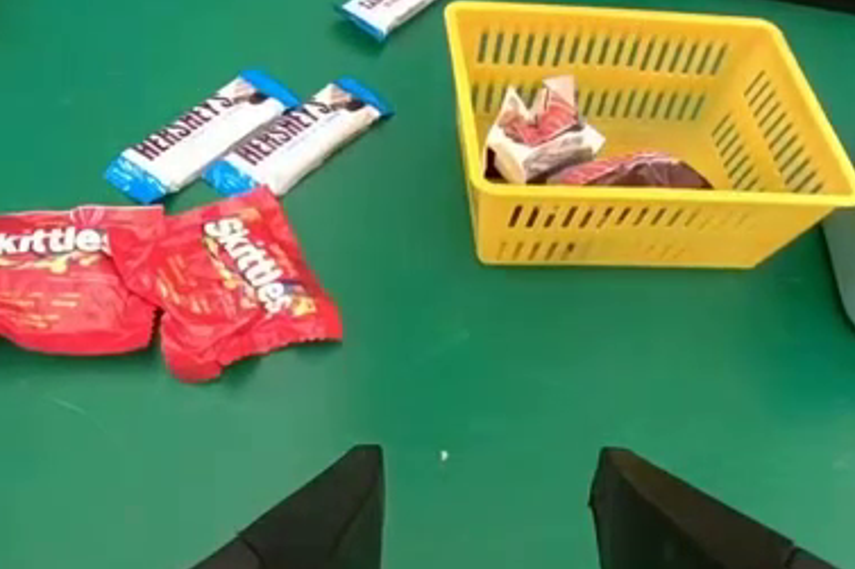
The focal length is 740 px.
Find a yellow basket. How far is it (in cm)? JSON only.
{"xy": [692, 80], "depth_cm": 34.3}
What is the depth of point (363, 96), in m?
0.348
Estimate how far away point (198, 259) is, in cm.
28.4
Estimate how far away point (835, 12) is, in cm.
43.7
